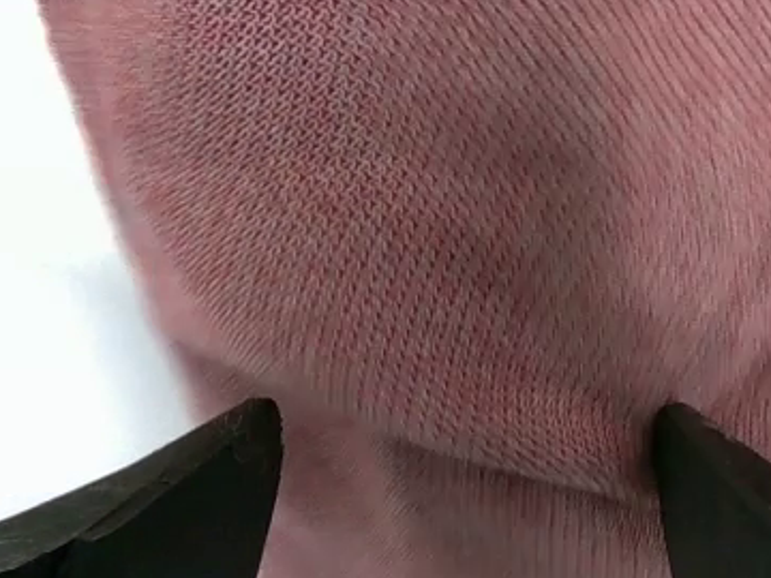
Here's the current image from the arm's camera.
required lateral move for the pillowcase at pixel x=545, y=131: right
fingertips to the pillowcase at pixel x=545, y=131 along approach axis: 2.2 cm
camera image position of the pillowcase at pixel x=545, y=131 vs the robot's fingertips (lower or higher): higher
